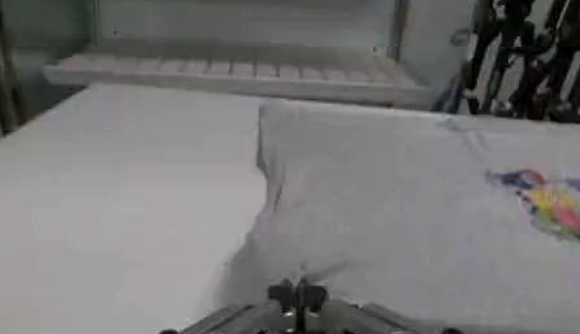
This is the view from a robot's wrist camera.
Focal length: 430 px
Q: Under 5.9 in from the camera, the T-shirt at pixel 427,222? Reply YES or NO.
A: NO
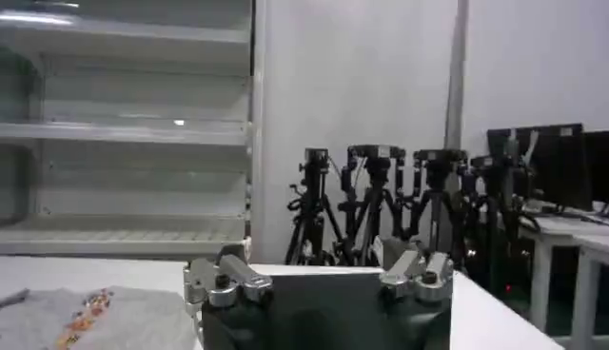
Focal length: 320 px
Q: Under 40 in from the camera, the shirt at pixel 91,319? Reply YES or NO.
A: YES
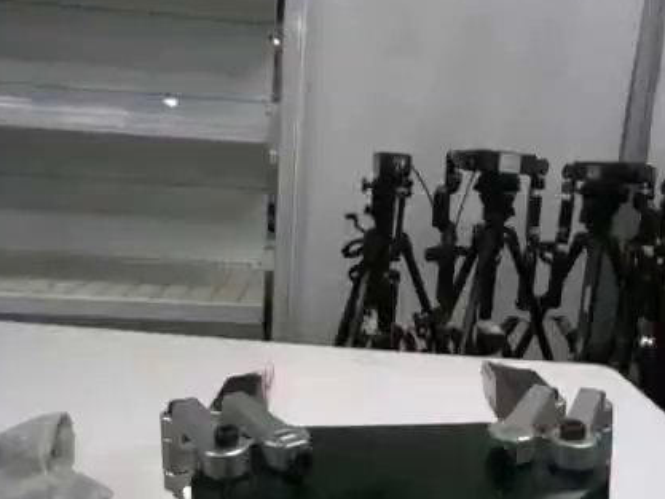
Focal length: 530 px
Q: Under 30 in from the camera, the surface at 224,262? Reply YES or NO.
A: NO
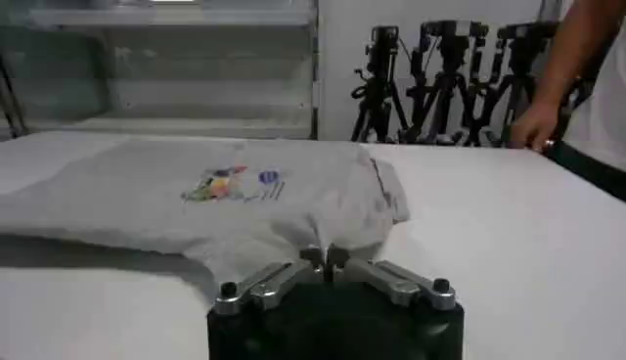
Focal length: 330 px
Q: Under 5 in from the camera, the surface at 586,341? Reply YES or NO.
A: NO
